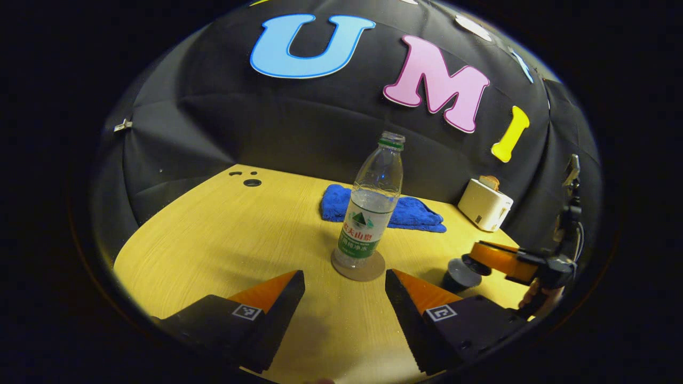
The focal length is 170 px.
Express the location of the bottle relative to the camera as a 3D vector in cm, with the axes being x right, y down, z forward.

4.1, -0.1, 19.9

